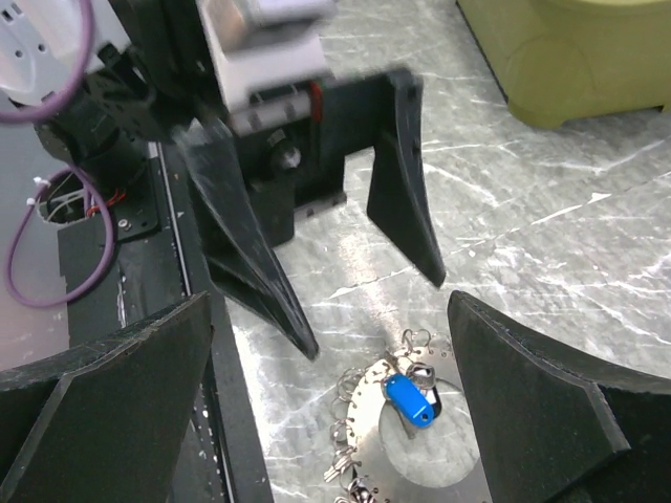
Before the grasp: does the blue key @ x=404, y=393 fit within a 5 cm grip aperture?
Yes

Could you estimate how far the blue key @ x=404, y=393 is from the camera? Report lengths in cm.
The depth is 35.1 cm.

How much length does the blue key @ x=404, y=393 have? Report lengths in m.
Estimated 0.050 m.

